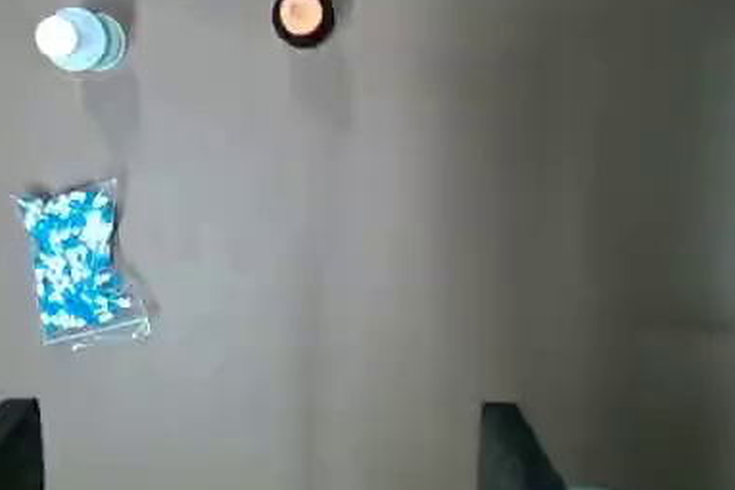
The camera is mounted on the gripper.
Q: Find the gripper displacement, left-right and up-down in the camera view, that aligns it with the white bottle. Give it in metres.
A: Left: 0.158m and up: 0.098m.
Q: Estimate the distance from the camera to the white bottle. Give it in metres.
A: 0.523m.
